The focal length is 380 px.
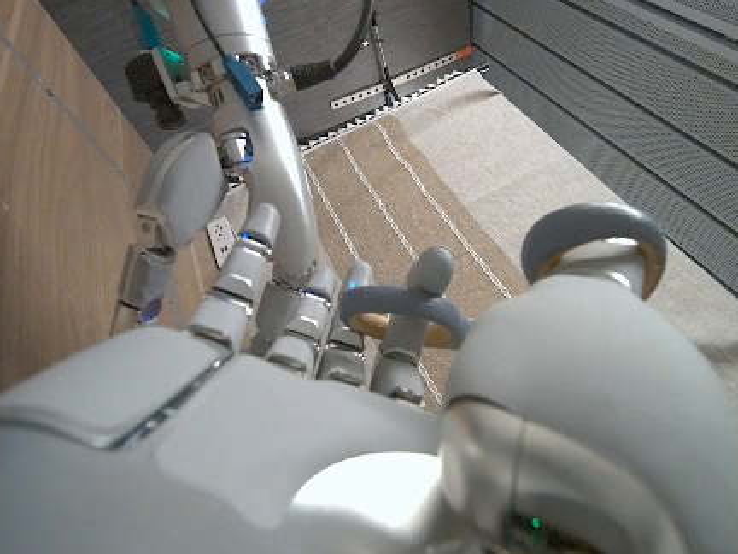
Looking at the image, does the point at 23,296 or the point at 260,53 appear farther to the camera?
the point at 23,296

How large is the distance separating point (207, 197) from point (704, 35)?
5.083ft

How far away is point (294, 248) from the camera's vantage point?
24.5 centimetres

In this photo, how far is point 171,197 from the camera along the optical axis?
0.690ft

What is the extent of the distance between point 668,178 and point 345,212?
1.307m

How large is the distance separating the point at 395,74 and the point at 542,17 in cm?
77.7

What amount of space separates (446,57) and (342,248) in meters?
1.795

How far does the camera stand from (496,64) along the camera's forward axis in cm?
207.6

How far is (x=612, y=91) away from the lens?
1460mm

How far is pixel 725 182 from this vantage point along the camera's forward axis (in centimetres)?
118.8

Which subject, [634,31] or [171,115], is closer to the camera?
[171,115]

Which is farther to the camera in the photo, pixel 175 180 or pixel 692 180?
pixel 692 180

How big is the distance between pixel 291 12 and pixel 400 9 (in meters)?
0.554

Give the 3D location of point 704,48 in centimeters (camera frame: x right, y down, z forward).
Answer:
(103.9, -65.1, 110.5)

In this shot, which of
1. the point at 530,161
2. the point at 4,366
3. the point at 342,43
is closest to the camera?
the point at 4,366

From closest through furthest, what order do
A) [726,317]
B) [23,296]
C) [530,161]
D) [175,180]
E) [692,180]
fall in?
[175,180]
[23,296]
[726,317]
[530,161]
[692,180]

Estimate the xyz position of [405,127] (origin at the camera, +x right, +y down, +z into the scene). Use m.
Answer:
(0.102, -0.369, 1.028)

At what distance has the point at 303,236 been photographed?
246 millimetres

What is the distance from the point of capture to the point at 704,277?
2.138 feet

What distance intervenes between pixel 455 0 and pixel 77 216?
7.203ft

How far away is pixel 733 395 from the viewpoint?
1.790 feet

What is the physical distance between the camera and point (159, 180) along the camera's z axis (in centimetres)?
21.2

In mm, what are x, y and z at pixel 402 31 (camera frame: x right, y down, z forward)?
(181, -1169, 2000)
